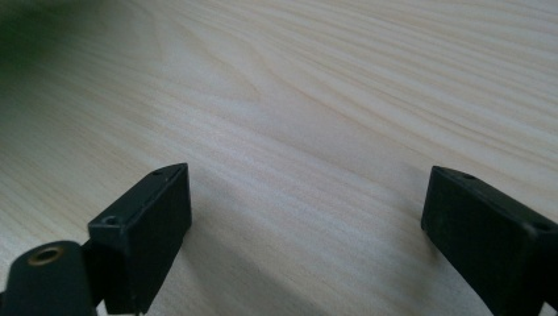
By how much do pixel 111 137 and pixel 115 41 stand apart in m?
0.061

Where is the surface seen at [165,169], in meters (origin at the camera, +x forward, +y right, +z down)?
(0.080, -0.032, 0.003)

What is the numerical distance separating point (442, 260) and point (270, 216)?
0.061 metres

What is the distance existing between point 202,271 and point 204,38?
0.114 m

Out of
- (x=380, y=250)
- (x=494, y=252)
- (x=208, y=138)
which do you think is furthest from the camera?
(x=208, y=138)

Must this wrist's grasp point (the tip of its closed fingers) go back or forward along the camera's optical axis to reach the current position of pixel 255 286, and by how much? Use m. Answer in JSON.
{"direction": "back", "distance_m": 0.020}

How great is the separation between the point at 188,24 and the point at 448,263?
162 millimetres

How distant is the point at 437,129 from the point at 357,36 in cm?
6.4

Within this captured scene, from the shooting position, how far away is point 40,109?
0.415ft

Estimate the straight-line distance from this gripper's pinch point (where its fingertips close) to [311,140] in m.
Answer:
0.016

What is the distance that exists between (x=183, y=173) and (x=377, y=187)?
0.071 metres

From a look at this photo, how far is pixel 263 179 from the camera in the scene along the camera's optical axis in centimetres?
11.1

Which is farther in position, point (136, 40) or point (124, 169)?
point (136, 40)

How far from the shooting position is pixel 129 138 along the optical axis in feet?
0.391

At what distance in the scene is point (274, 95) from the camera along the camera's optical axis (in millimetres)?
130

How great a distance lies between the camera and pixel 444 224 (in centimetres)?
7.9

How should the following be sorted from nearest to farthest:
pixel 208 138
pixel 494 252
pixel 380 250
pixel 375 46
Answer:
pixel 494 252, pixel 380 250, pixel 208 138, pixel 375 46

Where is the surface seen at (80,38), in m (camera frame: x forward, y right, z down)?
(0.148, -0.103, -0.062)

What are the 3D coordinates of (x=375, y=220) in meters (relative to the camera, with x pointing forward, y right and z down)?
(0.103, 0.035, 0.023)

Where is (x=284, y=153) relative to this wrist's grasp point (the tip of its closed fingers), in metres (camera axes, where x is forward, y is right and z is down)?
(0.004, -0.006, -0.008)

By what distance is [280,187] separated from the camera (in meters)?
0.109

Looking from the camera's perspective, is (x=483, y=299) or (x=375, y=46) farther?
(x=375, y=46)

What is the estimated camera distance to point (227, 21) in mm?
155

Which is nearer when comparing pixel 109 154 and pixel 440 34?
pixel 109 154

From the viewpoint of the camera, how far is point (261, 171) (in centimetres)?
11.2

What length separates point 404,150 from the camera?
0.382 feet

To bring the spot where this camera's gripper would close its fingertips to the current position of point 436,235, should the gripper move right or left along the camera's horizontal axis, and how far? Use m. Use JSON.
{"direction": "right", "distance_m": 0.039}
